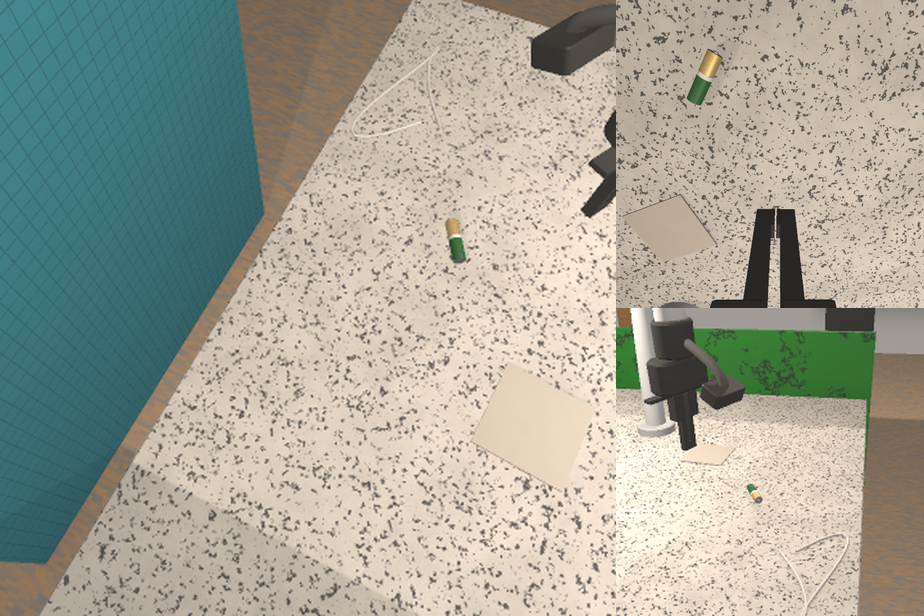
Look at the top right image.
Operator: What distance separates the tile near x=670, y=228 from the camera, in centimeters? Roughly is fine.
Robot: 27
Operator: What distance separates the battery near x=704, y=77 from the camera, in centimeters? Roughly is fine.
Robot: 18
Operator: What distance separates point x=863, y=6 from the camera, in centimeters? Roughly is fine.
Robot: 16
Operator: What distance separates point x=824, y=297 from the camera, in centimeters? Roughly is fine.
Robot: 32
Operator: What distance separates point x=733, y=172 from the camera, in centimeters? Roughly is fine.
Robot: 23
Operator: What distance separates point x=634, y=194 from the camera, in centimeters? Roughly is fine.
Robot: 26
